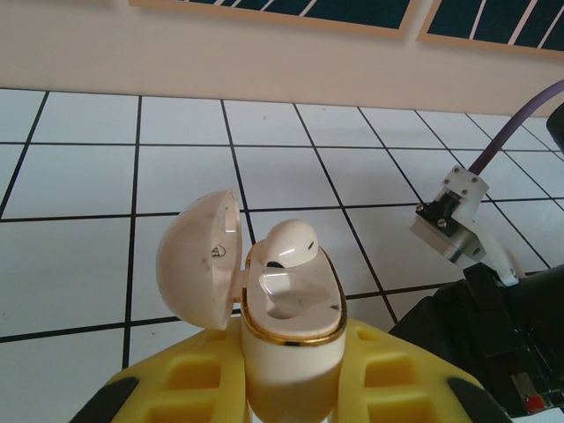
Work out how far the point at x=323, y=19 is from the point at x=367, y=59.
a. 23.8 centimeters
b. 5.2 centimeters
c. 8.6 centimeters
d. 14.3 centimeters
c
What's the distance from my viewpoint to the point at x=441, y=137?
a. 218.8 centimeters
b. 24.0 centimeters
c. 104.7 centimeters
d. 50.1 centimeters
d
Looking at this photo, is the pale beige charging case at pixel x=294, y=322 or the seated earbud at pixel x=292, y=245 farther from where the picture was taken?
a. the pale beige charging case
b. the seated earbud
b
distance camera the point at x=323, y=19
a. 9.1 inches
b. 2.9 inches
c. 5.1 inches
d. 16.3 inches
d
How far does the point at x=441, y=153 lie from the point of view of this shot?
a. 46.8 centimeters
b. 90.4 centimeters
a
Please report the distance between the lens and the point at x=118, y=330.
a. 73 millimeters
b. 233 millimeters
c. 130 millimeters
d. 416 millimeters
b
